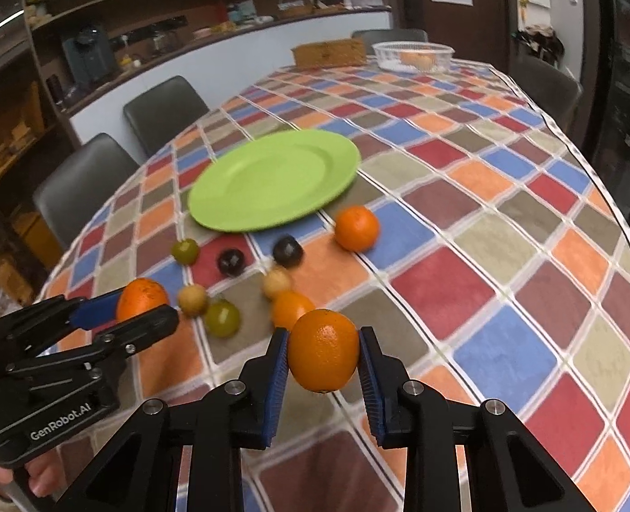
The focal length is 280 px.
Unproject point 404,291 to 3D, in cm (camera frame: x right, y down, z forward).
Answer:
(6.9, 2.7, 20.8)

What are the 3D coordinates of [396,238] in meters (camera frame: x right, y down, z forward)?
(0.074, -0.016, 0.246)

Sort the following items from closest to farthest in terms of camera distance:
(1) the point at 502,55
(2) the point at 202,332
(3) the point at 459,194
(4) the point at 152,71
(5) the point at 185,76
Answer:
1. (2) the point at 202,332
2. (3) the point at 459,194
3. (4) the point at 152,71
4. (5) the point at 185,76
5. (1) the point at 502,55

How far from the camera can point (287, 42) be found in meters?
1.594

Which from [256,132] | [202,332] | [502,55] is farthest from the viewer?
[502,55]

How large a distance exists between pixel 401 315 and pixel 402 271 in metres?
0.041

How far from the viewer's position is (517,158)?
302 millimetres

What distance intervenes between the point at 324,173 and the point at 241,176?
12.0 centimetres

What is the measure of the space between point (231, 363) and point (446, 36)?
2519 millimetres

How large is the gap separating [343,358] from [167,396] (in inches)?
6.69

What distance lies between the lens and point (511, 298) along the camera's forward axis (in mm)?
181

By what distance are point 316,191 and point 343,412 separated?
0.216 m

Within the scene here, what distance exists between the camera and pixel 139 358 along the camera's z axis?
0.209 m

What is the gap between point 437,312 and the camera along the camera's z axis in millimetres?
191

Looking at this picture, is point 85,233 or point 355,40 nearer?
point 85,233

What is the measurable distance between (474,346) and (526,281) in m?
0.082

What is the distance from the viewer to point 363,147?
36.8 centimetres

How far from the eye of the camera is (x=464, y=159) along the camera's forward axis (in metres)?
0.314

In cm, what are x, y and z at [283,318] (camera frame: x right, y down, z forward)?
(-2.1, 4.2, 18.7)

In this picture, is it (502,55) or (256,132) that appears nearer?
(256,132)

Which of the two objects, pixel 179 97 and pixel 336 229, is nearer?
pixel 336 229

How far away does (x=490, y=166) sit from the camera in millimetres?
296

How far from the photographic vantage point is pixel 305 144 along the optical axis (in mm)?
379
